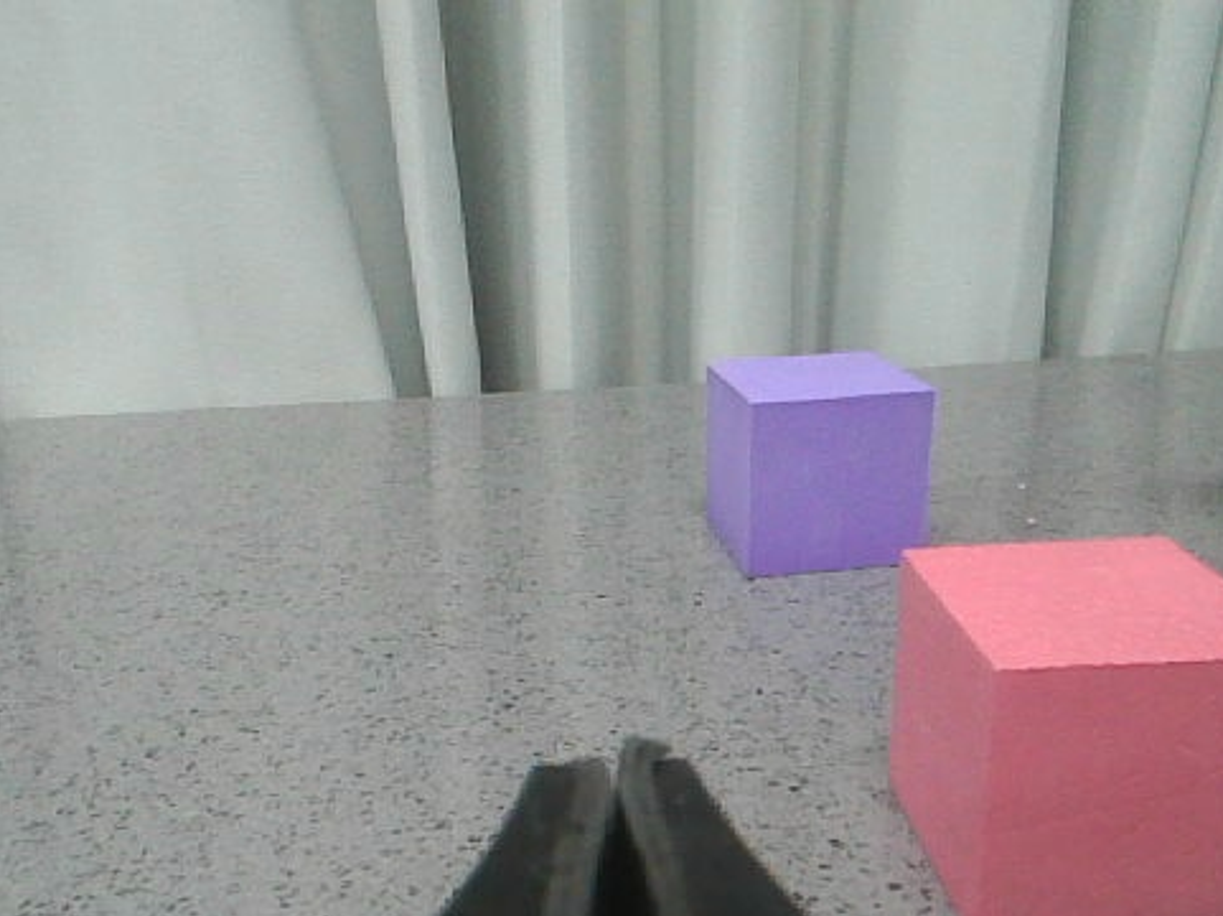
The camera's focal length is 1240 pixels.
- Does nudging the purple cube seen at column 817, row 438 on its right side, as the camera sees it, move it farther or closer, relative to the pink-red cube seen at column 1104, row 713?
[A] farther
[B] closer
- A
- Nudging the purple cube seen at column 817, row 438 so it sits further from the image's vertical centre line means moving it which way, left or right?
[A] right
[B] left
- A
